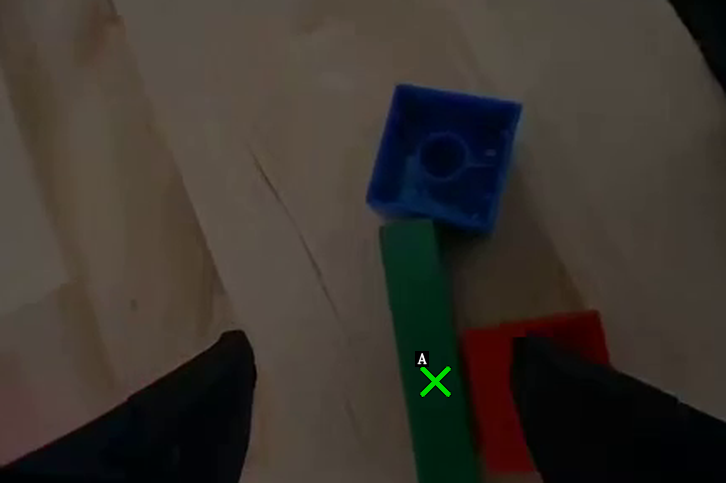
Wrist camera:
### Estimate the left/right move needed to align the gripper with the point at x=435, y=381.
Taken left-right from the claw, the point at x=435, y=381 is located 11 mm to the right.

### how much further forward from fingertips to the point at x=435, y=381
The gripper's remaining advance to be level with the point at x=435, y=381 is 13 mm.

